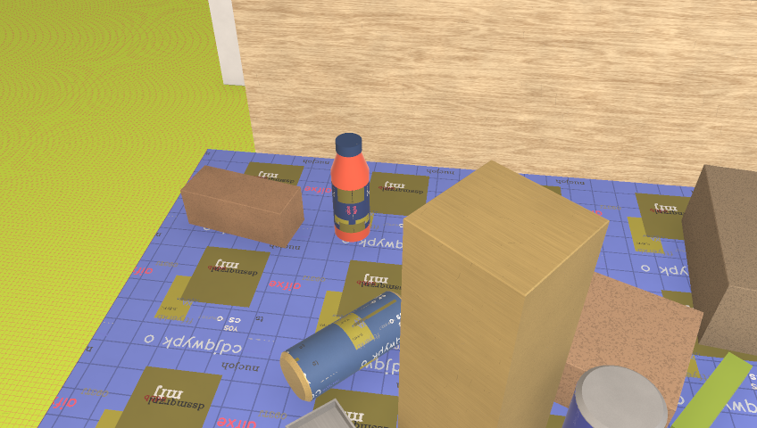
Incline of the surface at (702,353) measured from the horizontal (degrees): 0
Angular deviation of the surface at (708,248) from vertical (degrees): 0
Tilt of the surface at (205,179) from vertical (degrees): 90
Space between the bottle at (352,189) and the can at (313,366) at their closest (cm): 12.2
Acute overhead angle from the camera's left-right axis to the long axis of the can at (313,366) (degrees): 38
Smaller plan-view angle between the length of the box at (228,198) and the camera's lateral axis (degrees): 20
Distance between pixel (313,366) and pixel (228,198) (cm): 26.6
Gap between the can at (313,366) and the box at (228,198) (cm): 15.6
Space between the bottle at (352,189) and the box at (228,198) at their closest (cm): 4.2
